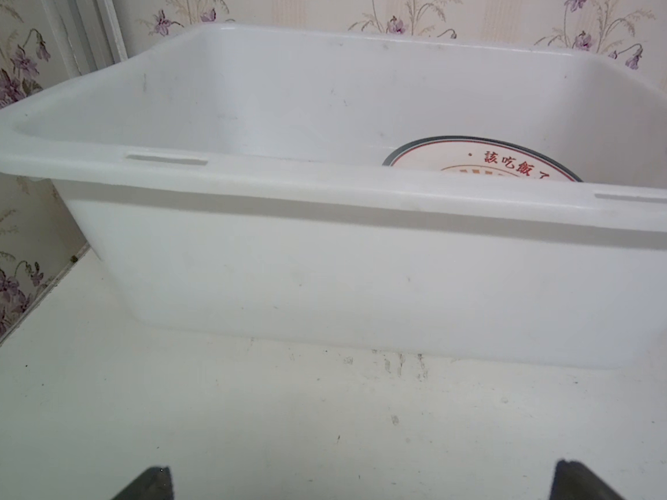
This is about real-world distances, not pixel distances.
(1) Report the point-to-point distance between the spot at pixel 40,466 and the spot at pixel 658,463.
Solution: 35.5 cm
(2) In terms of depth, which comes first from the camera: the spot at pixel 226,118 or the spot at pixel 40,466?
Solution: The spot at pixel 40,466
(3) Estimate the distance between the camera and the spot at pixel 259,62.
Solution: 42.8 cm
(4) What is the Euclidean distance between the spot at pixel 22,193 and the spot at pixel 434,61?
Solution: 41.3 cm
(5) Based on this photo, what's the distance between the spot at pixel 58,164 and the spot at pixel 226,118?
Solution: 29.4 cm
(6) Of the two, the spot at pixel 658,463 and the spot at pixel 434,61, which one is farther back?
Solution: The spot at pixel 434,61
